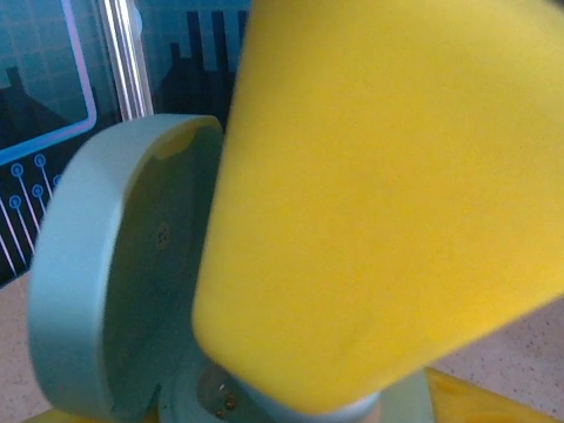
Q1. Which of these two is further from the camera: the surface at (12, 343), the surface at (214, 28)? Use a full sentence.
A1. In terms of distance to the camera, between the surface at (12, 343) and the surface at (214, 28) the larger belongs to the surface at (214, 28).

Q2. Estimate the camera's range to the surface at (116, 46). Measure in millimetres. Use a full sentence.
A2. From where the picture was taken, the surface at (116, 46) is about 717 millimetres away.

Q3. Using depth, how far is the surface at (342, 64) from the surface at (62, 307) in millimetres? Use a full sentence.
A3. In the real scene, the surface at (342, 64) and the surface at (62, 307) are separated by 35 millimetres, point to point.

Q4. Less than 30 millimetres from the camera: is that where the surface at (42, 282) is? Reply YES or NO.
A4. NO

